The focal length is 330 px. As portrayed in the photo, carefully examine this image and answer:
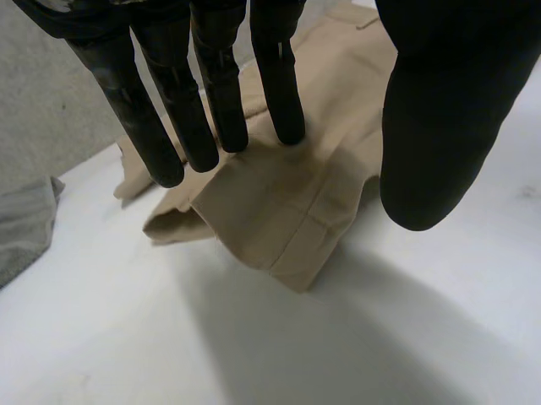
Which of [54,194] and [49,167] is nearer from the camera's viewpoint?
[54,194]

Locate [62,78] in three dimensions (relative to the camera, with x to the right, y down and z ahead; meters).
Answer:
(-0.374, -0.228, 0.591)

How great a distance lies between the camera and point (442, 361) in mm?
152

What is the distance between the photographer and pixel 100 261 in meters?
0.28

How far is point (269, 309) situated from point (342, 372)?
0.05 meters

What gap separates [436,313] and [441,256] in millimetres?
36

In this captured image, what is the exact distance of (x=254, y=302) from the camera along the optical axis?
0.20 metres

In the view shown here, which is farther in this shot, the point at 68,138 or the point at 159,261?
the point at 68,138

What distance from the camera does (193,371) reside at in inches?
6.87

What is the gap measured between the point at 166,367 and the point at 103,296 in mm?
93

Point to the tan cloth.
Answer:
[286,211]

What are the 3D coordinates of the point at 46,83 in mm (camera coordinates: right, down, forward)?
(-399, -216, 582)

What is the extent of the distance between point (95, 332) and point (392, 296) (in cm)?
18.8

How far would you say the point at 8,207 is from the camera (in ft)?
1.39

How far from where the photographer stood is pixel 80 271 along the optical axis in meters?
0.28

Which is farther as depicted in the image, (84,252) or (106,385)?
(84,252)

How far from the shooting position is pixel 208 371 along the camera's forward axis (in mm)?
172

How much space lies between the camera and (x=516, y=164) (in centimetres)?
22.5
